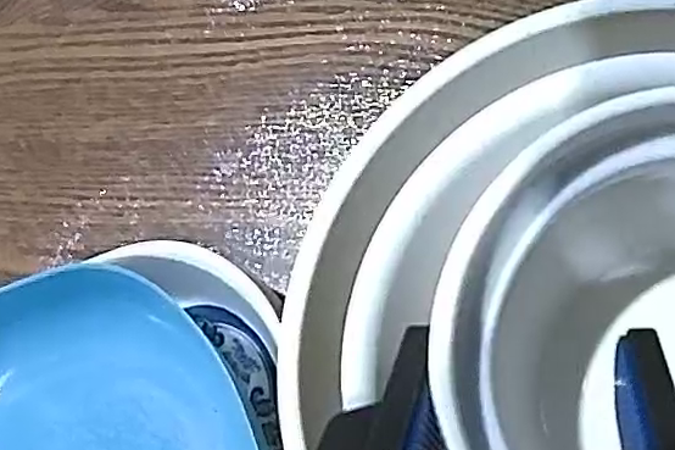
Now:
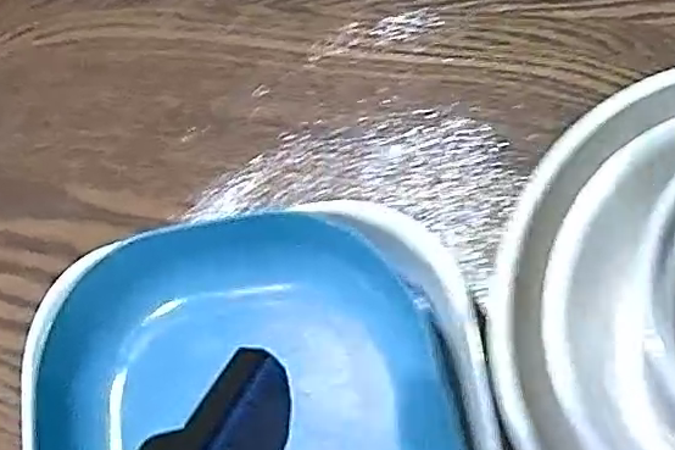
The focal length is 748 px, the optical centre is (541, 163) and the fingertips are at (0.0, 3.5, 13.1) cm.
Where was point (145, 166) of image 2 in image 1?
out of view
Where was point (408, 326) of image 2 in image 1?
[223, 383]
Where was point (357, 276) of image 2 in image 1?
[166, 328]
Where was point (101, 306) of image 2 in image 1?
out of view
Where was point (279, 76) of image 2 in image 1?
[108, 88]
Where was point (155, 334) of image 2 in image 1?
out of view
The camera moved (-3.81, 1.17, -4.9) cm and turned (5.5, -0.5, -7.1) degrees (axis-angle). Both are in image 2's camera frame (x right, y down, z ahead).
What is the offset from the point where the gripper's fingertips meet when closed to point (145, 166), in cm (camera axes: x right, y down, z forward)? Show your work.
In image 1: out of view, so can't triangulate
Depth: about 25.0 cm
Right of the camera: about -14.7 cm
Down from the camera: about 0.1 cm
From the fingertips = (right, down, depth) - fingertips = (-14.7, 0.1, 25.0) - (0.0, 3.5, 13.1) = (-14.7, -3.4, 11.9) cm
Between the fingers? no
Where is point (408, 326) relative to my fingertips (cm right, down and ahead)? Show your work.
In image 1: (223, 383)
Lens distortion: too large to triangulate
Depth: about 18.9 cm
Right of the camera = (x - centre x) * depth / focal length = (408 - 541) * 18.9 / 748 = -3.4 cm
Down from the camera = (y - centre y) * depth / focal length = (326 - 163) * 18.9 / 748 = 4.1 cm
From the fingertips = (right, down, depth) - fingertips = (-3.4, 4.1, 18.9) - (0.0, 3.5, 13.1) = (-3.4, 0.6, 5.8) cm
Between the fingers? no
